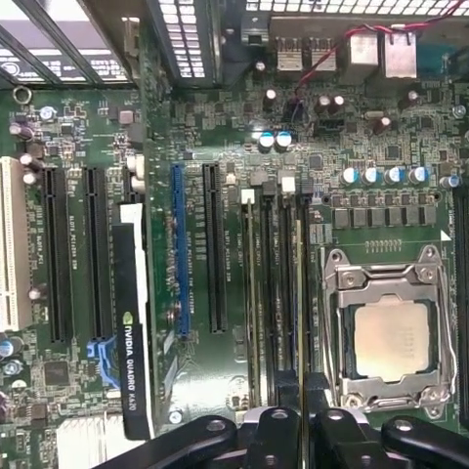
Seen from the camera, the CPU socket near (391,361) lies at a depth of 0.22 meters.
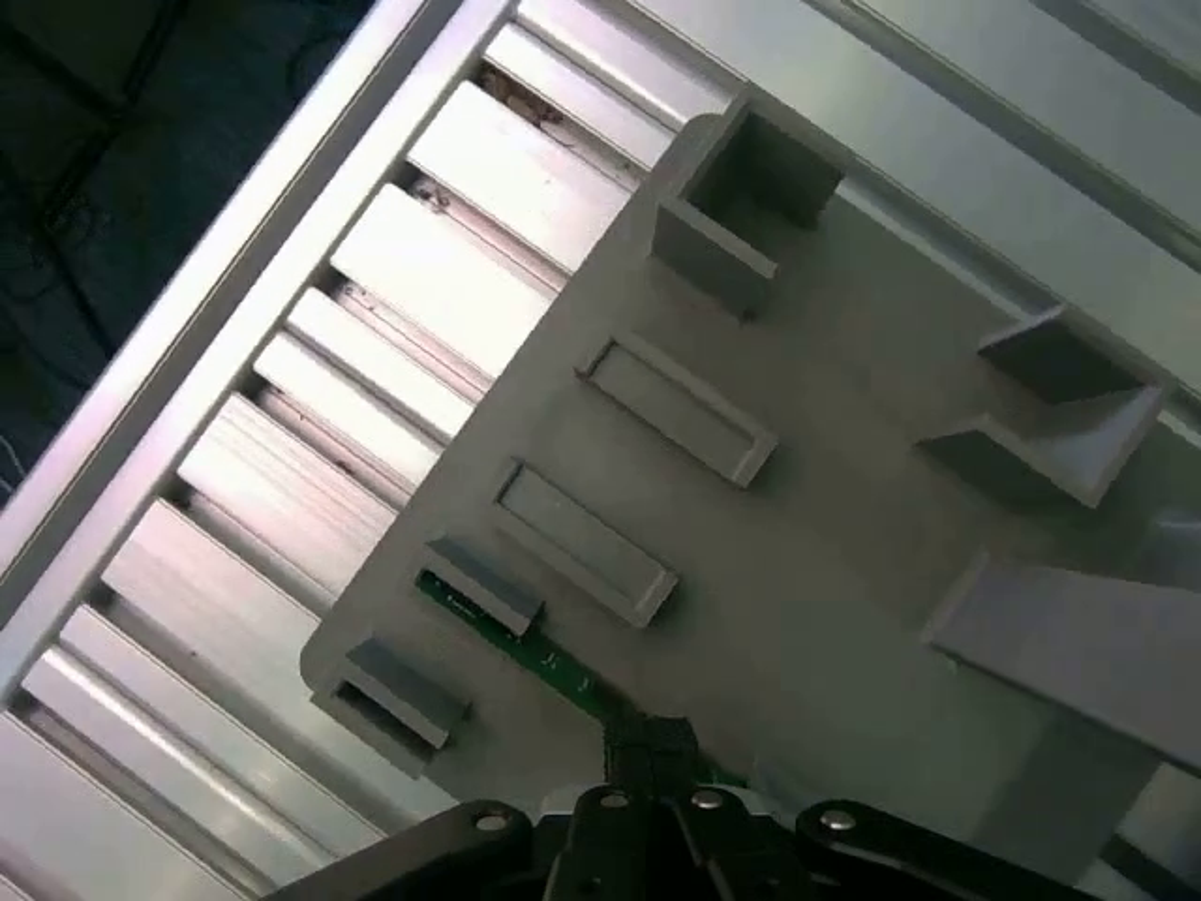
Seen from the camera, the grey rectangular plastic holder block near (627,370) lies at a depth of 0.21 meters.
